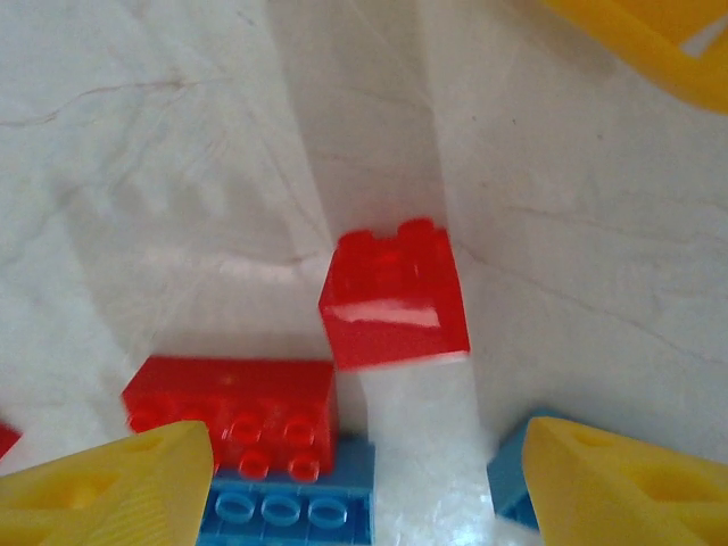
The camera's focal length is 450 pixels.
toward the small red brick @ (394,298), the camera-relative depth direction for the blue plate @ (291,504): closer
If the robot picked up the longer red brick @ (233,411), it would carry it to the small red brick @ (394,298) by moving it to the right in the frame.
The sideways direction that takes the gripper away from the blue plate @ (291,504) is right.
